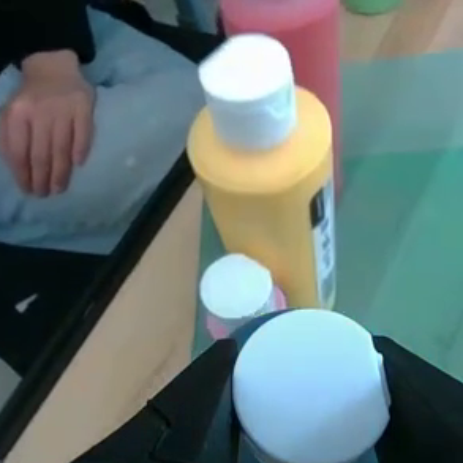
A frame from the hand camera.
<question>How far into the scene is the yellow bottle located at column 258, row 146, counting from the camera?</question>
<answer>6.3 in.</answer>
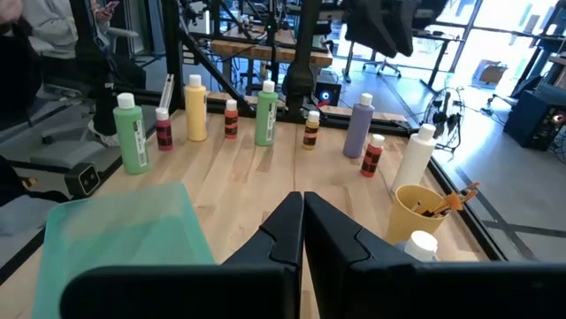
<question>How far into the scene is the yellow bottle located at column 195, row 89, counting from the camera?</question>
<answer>26.2 in.</answer>
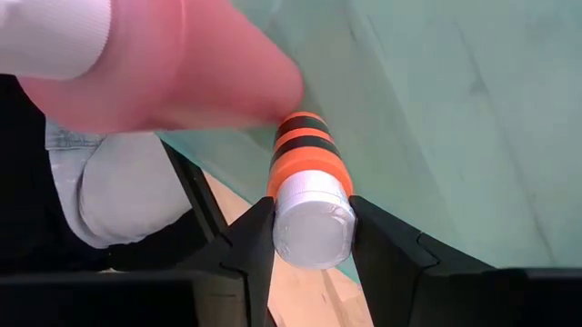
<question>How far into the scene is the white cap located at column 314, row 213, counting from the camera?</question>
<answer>3.5 in.</answer>
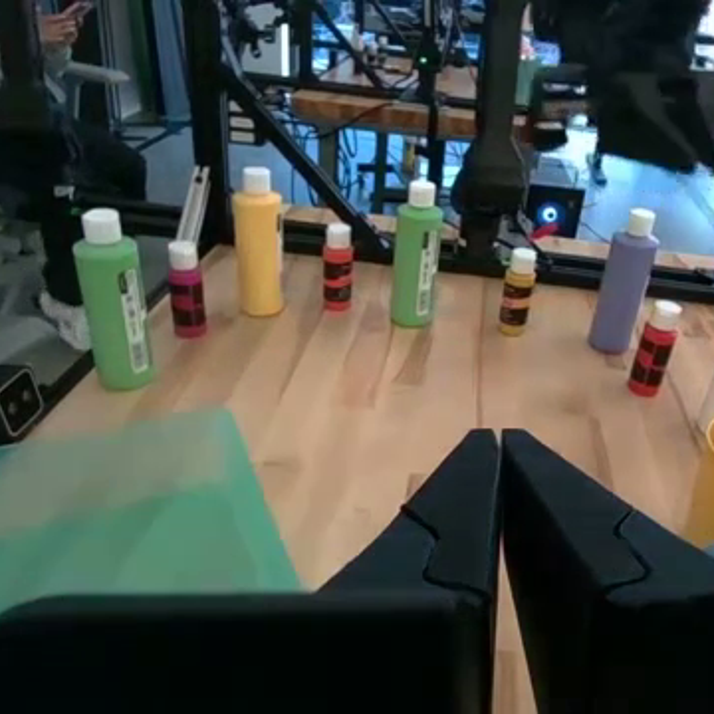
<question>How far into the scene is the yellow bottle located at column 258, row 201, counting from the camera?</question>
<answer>26.2 in.</answer>
